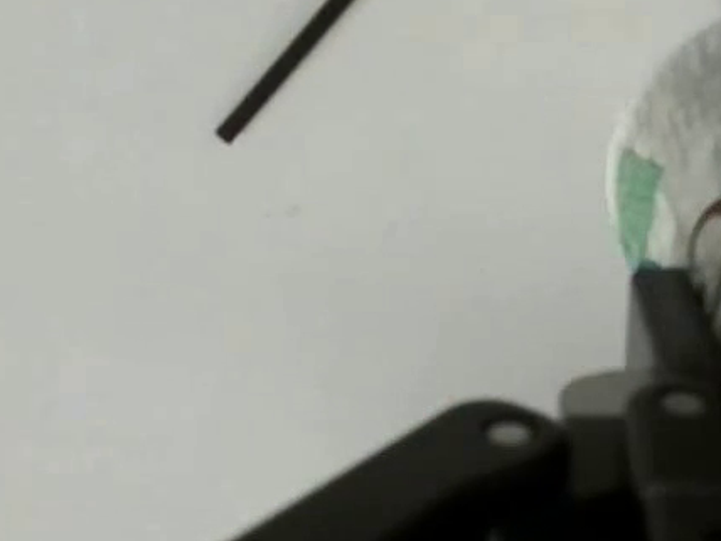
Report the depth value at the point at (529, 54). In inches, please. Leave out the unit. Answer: 9.7
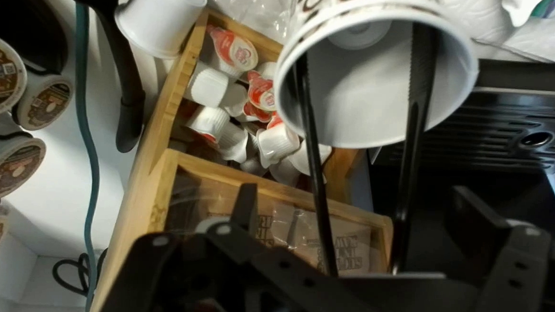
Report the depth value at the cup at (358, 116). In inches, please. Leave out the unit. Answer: 7.8
